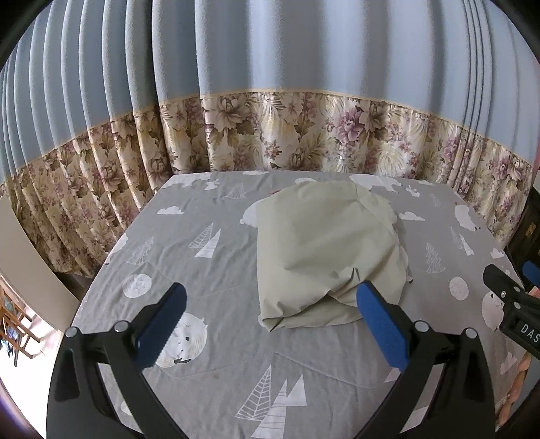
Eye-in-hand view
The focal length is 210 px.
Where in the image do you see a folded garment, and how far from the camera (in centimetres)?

(x=324, y=250), 25.5 cm

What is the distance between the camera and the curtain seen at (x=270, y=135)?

around 57.0 cm

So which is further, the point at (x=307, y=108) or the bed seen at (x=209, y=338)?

the point at (x=307, y=108)

